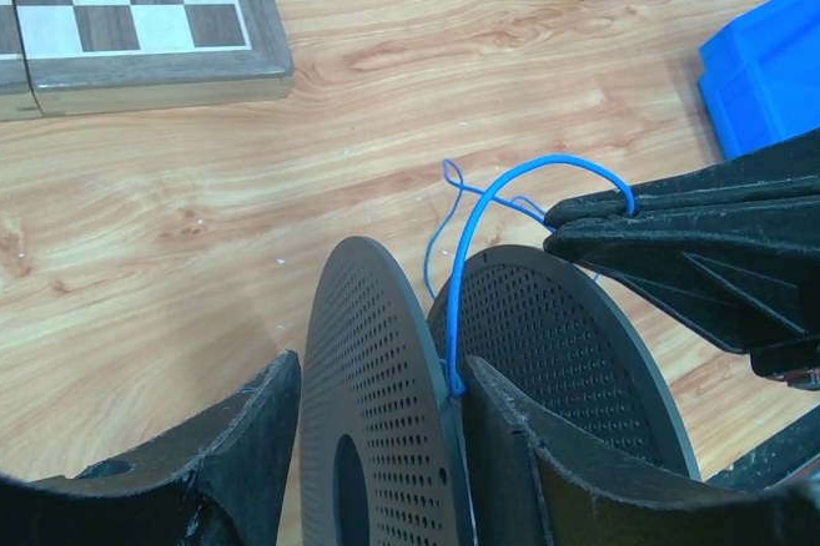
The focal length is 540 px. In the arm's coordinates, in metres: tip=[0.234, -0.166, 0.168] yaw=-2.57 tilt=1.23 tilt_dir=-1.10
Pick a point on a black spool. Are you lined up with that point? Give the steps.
Black spool: at (556, 337)
Going straight down, the gripper lands at: (368, 375)
Offset right in the image ≈ 0.074 m
Offset up in the image ≈ 0.021 m
Image right, in the arm's axes = (cos(yaw), sin(yaw)) = (cos(-2.57), sin(-2.57)) = (-0.841, -0.541)
Image up, in the arm's axes = (-sin(yaw), cos(yaw)) = (0.541, -0.841)
Move = offset right × image right + offset up × image up = 0.074 × (-0.841, -0.541) + 0.021 × (0.541, -0.841) = (-0.051, -0.058) m
Goal = tip + move = (0.234, -0.166) + (-0.051, -0.058) = (0.183, -0.224) m
Distance to move = √((-0.051)² + (-0.058)²) = 0.077 m
Lined up (within 0.02 m)? 0.077 ≥ 0.02, so no
